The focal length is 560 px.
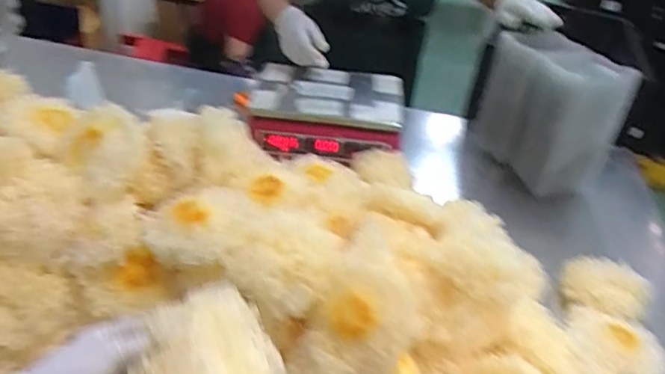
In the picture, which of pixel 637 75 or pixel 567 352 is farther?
pixel 637 75

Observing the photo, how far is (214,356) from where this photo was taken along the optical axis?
433mm

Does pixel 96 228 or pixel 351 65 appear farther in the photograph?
pixel 351 65

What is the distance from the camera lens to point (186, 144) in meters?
0.725

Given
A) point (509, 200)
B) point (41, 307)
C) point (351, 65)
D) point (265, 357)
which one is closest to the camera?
point (265, 357)

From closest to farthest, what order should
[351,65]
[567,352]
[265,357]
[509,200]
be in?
[265,357], [567,352], [509,200], [351,65]

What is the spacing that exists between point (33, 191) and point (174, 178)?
16.2 cm

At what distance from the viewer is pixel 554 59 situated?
3.289ft

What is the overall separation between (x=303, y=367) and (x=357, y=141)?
0.538m

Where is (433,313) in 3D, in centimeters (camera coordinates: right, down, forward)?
(12.2, 15.2, 67.5)

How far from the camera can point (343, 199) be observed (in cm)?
80.2

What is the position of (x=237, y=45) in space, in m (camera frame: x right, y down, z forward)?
(-0.365, -0.543, 2.155)

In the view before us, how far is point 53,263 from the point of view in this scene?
0.641 metres

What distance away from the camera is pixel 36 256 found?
633 millimetres

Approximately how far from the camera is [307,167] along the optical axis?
0.949 metres

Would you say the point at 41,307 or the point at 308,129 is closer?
the point at 41,307

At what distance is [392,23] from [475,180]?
0.398 m

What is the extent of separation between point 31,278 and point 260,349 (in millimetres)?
319

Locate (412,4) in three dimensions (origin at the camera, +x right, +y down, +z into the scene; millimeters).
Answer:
(189, -434, 1337)

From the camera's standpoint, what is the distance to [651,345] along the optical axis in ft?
2.423

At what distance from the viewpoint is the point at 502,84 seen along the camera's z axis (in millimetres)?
1144

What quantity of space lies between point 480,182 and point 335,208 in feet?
1.636

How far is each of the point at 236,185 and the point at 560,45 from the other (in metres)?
0.644
